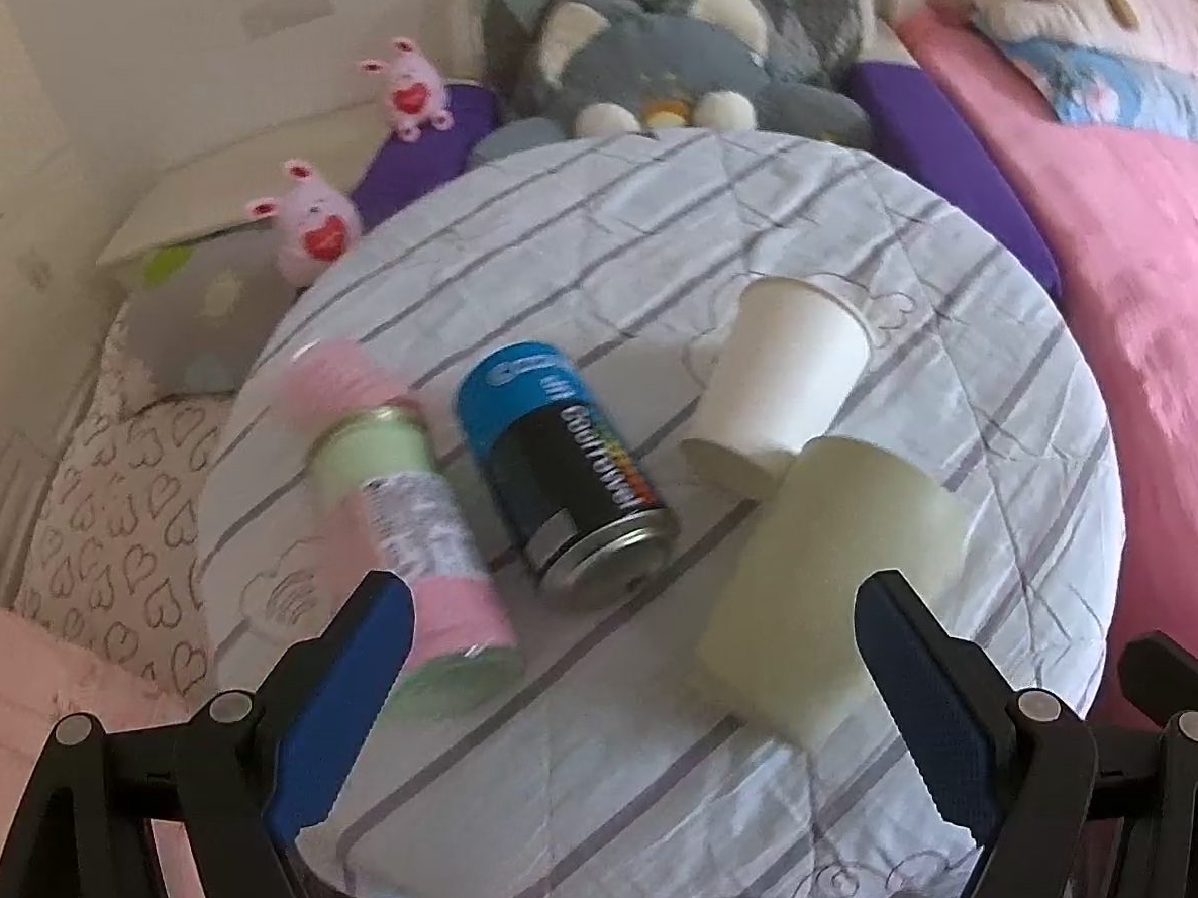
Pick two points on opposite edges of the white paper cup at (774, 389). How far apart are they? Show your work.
Real size ~ 5.9 cm
Edges: (714, 363), (836, 417)
Apparent size = sqrt((836 - 714)**2 + (417 - 363)**2) = 133 px
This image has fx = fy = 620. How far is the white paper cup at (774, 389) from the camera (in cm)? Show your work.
Distance from the camera = focal length * real size / apparent size = 620 * 5.9 / 133 = 27.5 cm
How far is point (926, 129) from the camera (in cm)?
71.7
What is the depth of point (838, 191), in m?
0.419
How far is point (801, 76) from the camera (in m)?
0.891
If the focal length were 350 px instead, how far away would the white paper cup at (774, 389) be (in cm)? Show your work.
Distance from the camera = focal length * real size / apparent size = 350 * 5.9 / 133 = 15.5 cm
